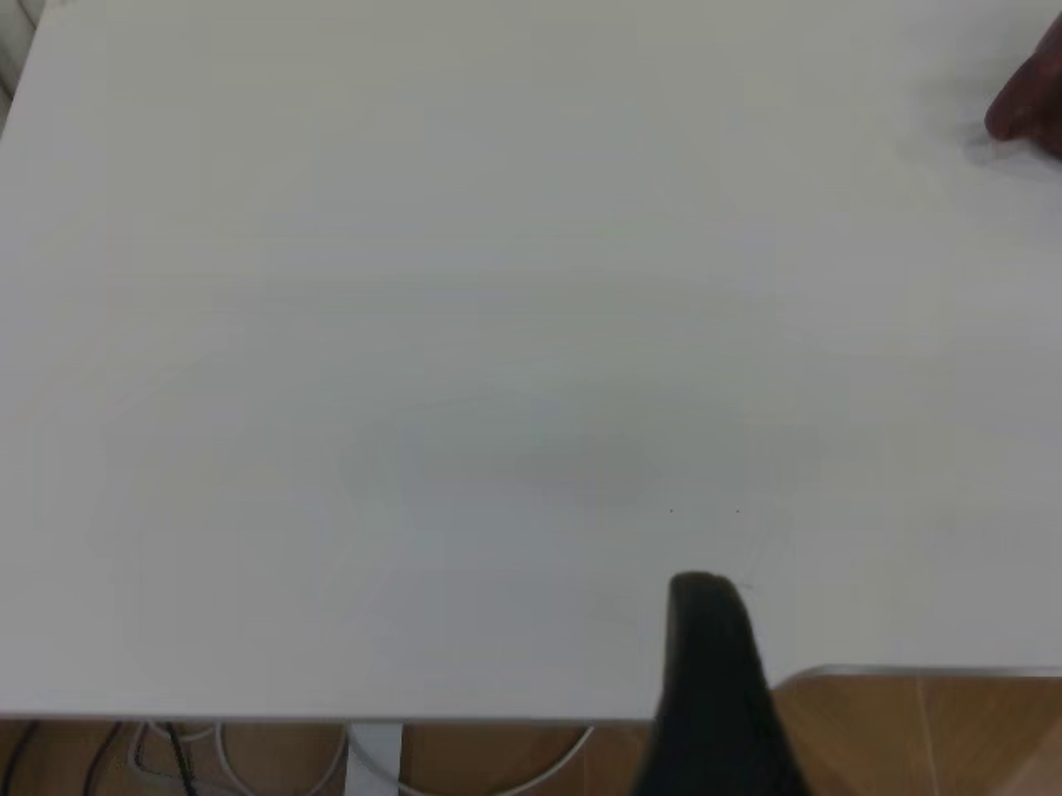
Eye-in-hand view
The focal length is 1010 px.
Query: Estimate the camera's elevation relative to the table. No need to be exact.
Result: The camera is at 45 centimetres.
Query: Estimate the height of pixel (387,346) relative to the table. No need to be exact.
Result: Its height is 0 centimetres.
